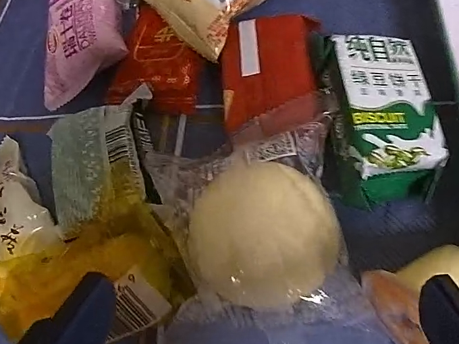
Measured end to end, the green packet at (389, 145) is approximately 7.1 cm.
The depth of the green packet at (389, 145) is 15.0 cm.
